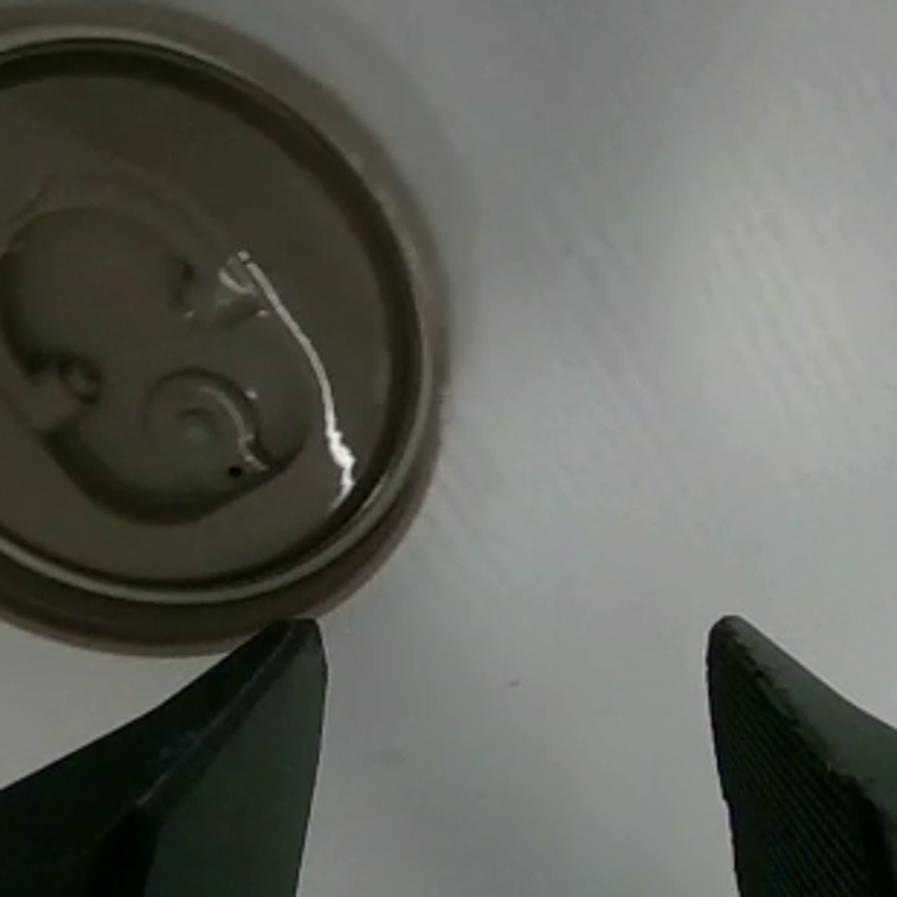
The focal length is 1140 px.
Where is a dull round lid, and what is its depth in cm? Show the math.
Location: (100, 277)
Opposite edges: (105, 10), (105, 642)
Size in the image = 642 - 10 = 632 px
True size ≈ 11.6 cm
Distance from the camera = focal length × true size / size in the image = 1140 × 11.6 / 632 = 20.9 cm
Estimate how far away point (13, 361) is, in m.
0.20
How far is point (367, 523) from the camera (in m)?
0.22
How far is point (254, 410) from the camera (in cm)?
20.9
